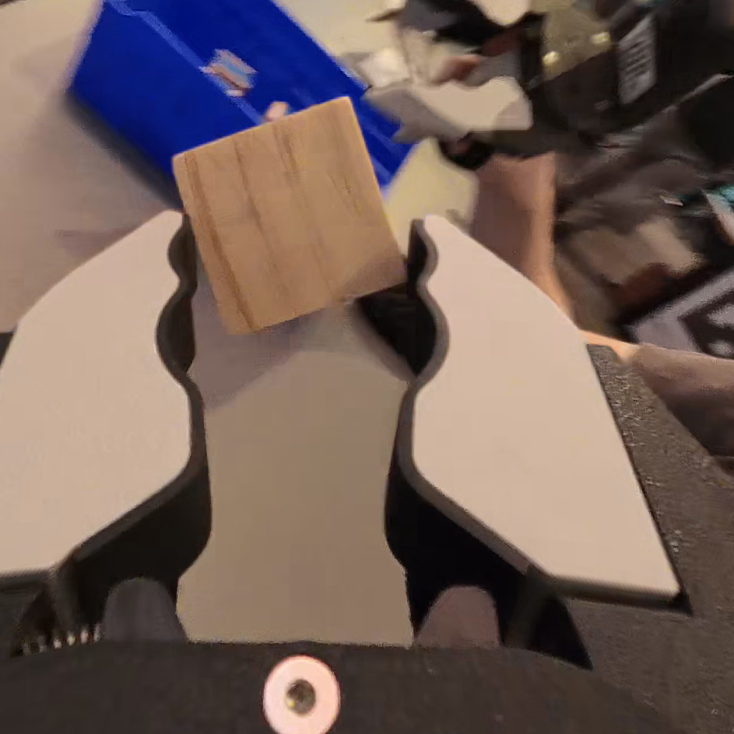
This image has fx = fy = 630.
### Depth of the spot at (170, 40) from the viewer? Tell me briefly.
Around 40.1 centimeters.

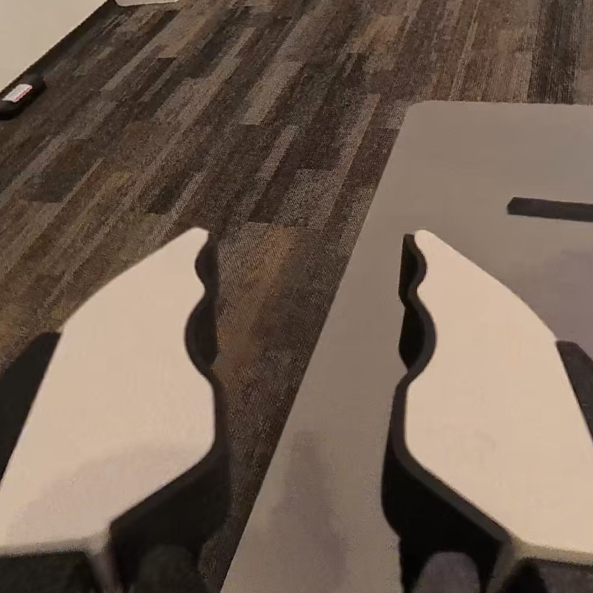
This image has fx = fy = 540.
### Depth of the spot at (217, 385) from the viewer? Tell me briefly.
Around 8.3 centimeters.

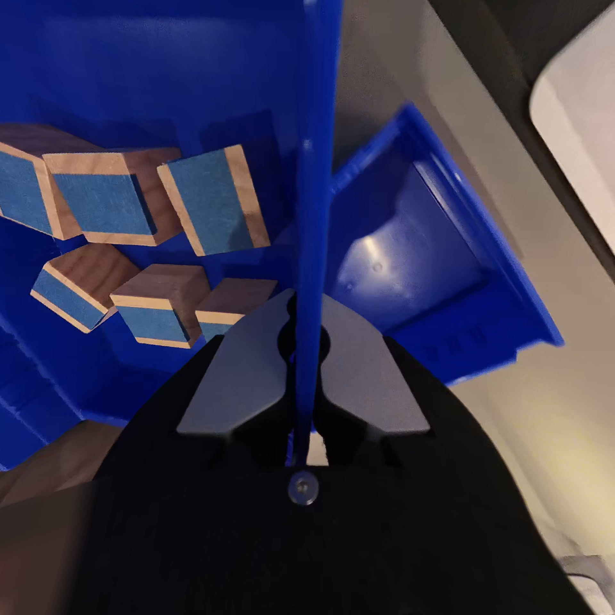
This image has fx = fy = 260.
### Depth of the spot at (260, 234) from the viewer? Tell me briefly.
Around 10.9 centimeters.

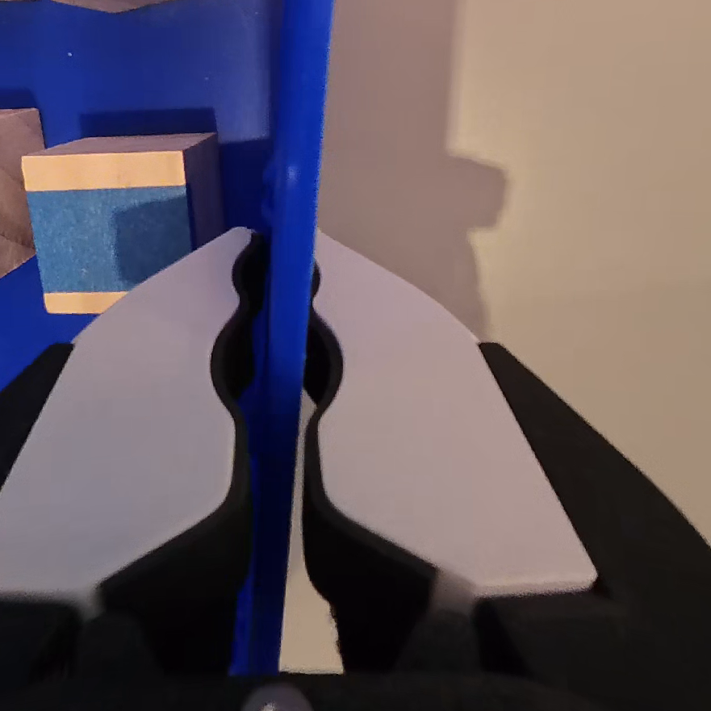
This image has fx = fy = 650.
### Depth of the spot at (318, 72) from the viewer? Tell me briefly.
Around 8.3 centimeters.

